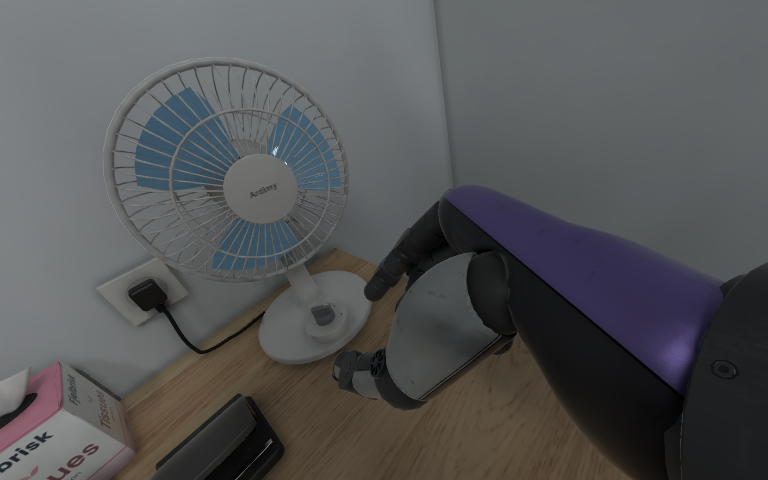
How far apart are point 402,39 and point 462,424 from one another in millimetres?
821

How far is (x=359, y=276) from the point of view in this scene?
576 mm

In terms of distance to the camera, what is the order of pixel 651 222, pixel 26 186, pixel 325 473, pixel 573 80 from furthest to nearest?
1. pixel 651 222
2. pixel 573 80
3. pixel 26 186
4. pixel 325 473

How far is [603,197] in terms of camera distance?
2.387 feet

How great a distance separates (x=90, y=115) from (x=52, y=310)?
0.881ft

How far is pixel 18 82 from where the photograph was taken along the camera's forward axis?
0.318m

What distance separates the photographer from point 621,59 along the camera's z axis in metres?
0.574

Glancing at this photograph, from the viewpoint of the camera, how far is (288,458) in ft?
1.056

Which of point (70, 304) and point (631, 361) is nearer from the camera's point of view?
point (631, 361)

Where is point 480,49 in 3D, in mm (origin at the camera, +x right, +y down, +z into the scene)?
(257, -508, 737)

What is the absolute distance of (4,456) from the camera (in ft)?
0.914

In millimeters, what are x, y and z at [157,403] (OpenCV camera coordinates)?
(-352, 254, 429)

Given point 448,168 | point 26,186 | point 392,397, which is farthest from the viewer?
point 448,168

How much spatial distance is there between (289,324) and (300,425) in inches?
6.14

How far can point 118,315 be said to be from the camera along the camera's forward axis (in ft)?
1.405

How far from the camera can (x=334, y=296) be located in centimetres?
49.1

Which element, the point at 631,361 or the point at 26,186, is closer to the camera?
the point at 631,361

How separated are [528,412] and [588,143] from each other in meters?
0.674

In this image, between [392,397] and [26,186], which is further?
[26,186]

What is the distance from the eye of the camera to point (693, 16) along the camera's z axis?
1.601 ft

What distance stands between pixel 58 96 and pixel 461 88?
0.843 m

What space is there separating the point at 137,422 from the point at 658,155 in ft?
3.595

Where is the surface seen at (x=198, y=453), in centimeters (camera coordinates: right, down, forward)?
(-19.0, 21.9, 28.3)
